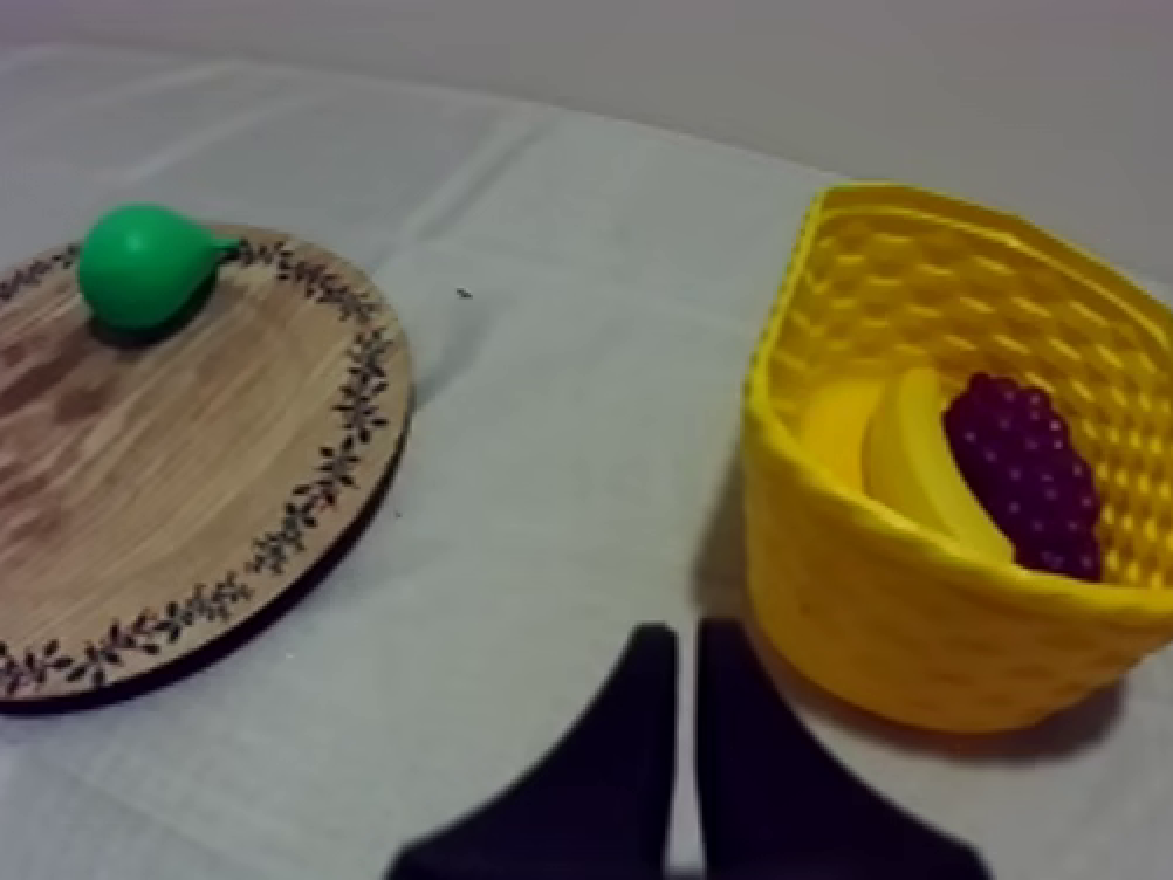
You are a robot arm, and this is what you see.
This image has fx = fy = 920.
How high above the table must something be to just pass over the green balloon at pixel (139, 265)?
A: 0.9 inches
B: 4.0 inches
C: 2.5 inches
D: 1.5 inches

C: 2.5 inches

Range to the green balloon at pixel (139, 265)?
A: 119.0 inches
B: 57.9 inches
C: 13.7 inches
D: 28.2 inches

C: 13.7 inches

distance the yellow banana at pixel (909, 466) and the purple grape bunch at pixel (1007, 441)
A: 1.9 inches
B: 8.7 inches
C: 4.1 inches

A: 1.9 inches

